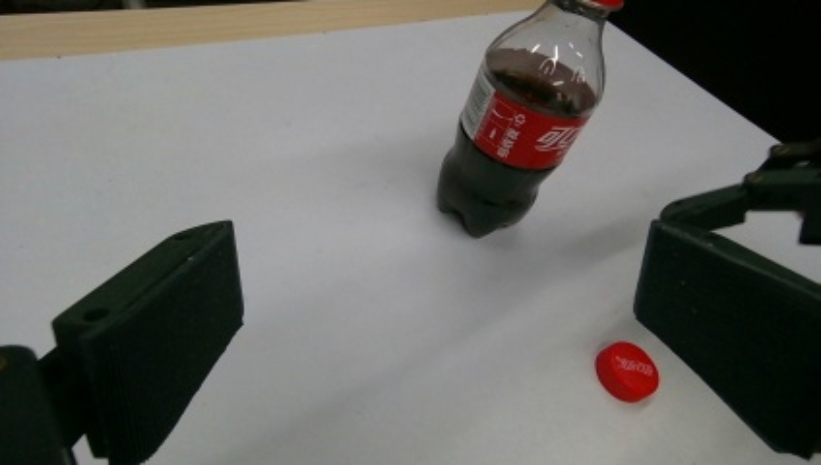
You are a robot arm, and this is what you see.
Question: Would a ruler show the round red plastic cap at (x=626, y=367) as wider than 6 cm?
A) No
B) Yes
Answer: A) No

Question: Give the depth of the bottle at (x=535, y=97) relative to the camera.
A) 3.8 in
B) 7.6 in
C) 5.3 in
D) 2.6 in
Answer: B) 7.6 in

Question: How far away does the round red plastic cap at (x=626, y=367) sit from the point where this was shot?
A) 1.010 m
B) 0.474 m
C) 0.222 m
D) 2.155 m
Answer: C) 0.222 m

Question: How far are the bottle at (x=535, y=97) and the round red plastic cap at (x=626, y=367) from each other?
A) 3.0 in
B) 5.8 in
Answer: B) 5.8 in

